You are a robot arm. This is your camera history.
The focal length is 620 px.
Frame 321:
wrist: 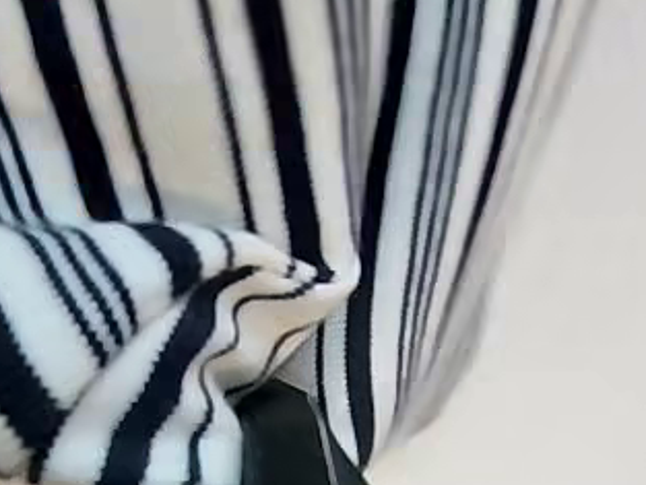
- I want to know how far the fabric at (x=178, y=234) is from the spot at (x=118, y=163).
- ~14 mm
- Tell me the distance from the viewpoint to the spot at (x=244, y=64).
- ~86 mm
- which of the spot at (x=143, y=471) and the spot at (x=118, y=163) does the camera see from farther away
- the spot at (x=118, y=163)
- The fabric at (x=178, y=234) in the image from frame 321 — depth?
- ~75 mm
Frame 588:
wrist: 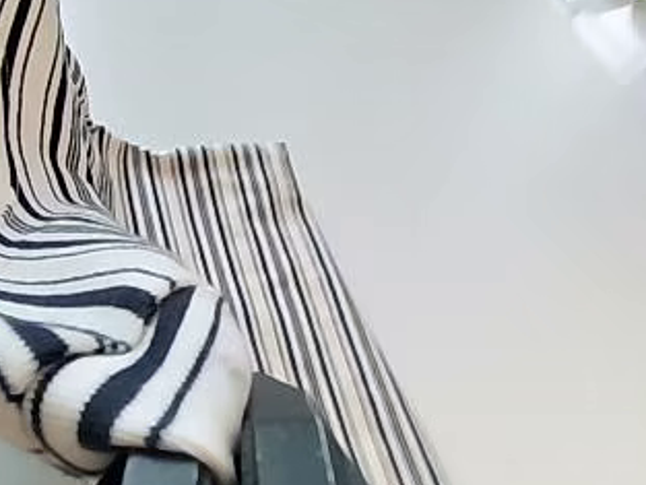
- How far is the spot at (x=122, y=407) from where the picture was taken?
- ~66 mm
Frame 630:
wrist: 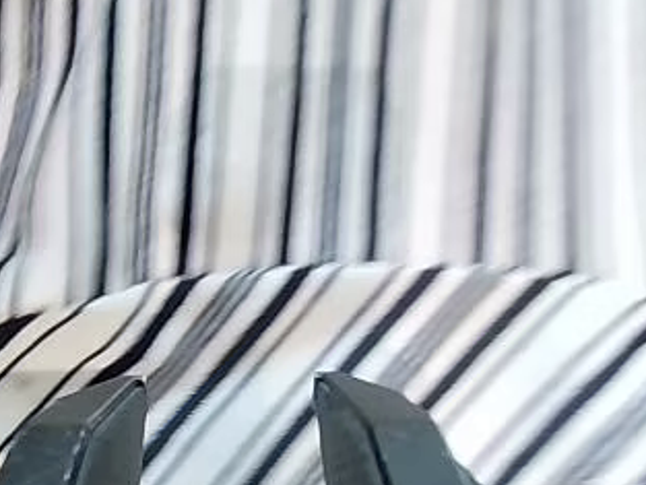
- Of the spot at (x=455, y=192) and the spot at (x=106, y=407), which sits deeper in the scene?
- the spot at (x=455, y=192)
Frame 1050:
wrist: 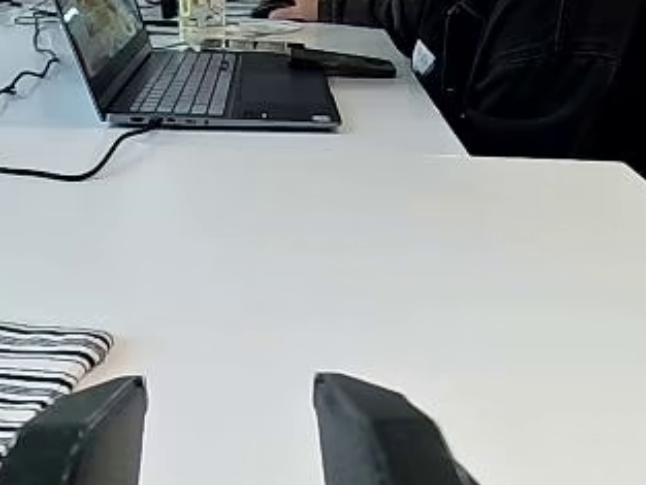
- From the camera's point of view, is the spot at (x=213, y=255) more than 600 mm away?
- no
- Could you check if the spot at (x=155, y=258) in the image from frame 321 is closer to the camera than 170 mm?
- yes
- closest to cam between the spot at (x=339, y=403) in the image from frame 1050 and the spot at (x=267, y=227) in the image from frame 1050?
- the spot at (x=339, y=403) in the image from frame 1050
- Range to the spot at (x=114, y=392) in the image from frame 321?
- ~62 mm
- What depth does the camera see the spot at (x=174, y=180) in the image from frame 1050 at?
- ~536 mm
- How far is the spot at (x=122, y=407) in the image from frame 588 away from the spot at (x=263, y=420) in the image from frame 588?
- ~16 mm
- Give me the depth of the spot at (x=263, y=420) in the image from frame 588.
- ~70 mm
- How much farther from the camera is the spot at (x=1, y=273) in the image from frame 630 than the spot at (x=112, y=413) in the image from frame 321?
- 81 mm
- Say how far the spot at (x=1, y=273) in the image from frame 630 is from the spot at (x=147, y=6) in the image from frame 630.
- ~72 mm
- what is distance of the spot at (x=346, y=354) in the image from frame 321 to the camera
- ~107 mm
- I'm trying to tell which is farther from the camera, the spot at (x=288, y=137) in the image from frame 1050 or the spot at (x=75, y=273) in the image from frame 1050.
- the spot at (x=288, y=137) in the image from frame 1050
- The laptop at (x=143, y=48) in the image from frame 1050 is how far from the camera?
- ~884 mm
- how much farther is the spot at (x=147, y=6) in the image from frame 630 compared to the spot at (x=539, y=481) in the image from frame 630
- ~28 mm
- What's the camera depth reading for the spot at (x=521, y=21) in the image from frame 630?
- ~162 mm
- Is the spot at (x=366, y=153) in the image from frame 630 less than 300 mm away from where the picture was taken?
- yes
